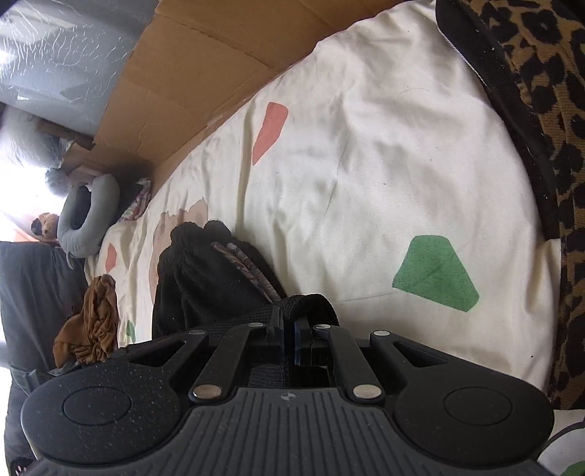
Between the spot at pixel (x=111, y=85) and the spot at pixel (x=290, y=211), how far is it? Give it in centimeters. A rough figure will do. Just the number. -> 52
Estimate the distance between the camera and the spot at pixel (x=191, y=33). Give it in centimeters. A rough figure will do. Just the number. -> 27
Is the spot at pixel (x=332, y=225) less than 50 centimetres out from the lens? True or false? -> true
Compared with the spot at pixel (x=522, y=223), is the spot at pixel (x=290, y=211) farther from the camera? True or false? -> true
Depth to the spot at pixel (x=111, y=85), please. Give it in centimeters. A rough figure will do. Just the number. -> 41
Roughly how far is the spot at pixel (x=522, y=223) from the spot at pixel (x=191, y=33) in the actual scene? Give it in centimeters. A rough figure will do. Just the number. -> 41
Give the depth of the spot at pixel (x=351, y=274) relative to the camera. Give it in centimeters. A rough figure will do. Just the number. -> 18
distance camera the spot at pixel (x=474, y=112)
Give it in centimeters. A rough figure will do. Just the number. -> 12
